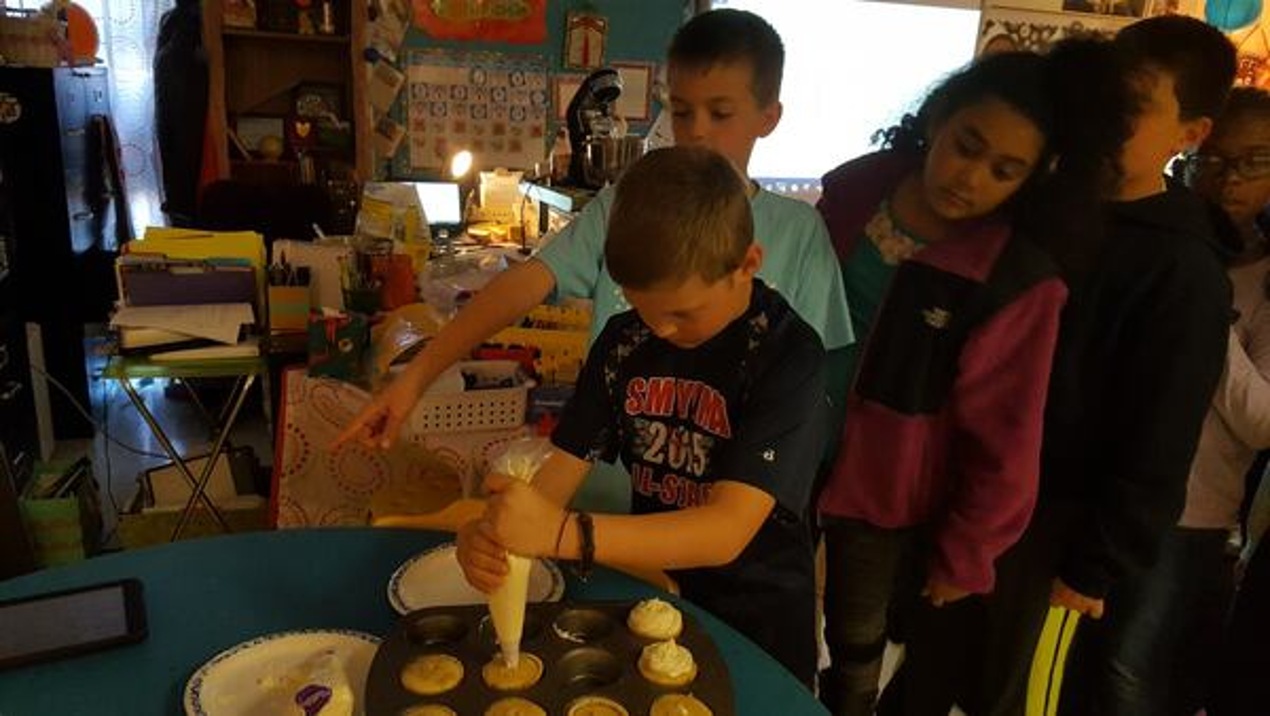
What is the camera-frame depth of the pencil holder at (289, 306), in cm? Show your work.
Edges: (289, 285), (289, 332)
Real span across the line of sight ≈ 12.6 cm
Span in the image = 332 - 285 = 47 px
Focal length ≈ 890 px
Distance = focal length * real span / span in the image = 890 * 12.6 / 47 = 238.6 cm
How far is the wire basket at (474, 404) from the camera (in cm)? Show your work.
Edges: (415, 407), (528, 401)
Real span across the line of sight ≈ 28.3 cm
Span in the image = sqrt((528 - 415)^2 + (407 - 401)^2) = 113 px
Distance = focal length * real span / span in the image = 890 * 28.3 / 113 = 222.9 cm
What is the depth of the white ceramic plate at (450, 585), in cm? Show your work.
Edges: (387, 588), (561, 572)
Real span across the line of sight ≈ 24.4 cm
Span in the image = sqrt((561 - 387)^2 + (588 - 572)^2) = 175 px
Distance = focal length * real span / span in the image = 890 * 24.4 / 175 = 124.1 cm
